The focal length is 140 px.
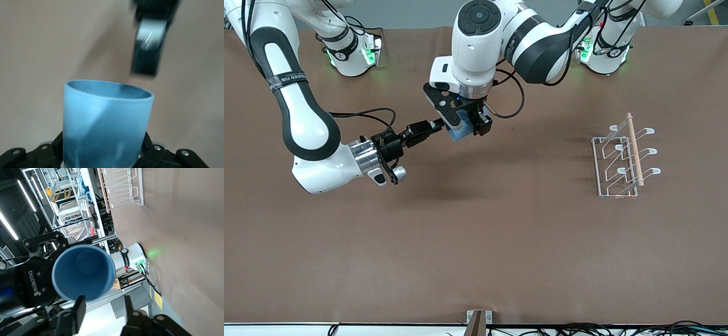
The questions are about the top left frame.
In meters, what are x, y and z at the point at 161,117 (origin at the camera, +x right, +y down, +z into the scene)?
(0.170, 0.114, 0.479)

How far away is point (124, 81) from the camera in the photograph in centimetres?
46.3

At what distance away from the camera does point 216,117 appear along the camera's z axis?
488 millimetres

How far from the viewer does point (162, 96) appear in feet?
1.55

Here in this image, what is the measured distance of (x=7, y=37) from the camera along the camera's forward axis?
0.43 metres

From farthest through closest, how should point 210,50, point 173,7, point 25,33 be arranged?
point 210,50 > point 25,33 > point 173,7

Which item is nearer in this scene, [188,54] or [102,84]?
[102,84]

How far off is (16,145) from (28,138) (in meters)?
0.05

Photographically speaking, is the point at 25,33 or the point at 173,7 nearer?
the point at 173,7

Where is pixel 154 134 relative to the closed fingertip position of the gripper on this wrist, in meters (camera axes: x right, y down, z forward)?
(0.159, 0.113, 0.320)

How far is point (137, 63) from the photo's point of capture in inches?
6.41

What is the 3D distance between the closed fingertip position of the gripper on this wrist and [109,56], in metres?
0.33

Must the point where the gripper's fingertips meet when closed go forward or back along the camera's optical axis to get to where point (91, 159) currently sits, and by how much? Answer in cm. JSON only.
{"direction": "back", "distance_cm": 5.8}

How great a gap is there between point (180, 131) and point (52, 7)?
2.006ft

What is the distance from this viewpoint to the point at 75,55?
44.8 cm

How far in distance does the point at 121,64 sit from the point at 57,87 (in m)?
0.23

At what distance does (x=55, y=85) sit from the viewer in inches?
17.90

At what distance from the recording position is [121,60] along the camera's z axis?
45.5 cm

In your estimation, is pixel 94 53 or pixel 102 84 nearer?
pixel 102 84

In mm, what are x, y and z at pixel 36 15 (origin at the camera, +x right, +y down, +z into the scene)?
(-244, -225, 431)

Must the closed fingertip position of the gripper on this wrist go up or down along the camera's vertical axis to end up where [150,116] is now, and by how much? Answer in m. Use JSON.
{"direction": "down", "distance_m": 0.047}

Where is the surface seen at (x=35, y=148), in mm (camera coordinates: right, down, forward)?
(-275, 222, 474)

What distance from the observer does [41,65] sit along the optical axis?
0.45 meters

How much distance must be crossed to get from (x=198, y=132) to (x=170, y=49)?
316 millimetres

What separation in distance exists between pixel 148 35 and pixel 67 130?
0.13 metres

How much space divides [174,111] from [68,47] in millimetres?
429

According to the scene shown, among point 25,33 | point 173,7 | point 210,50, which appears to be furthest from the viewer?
point 210,50
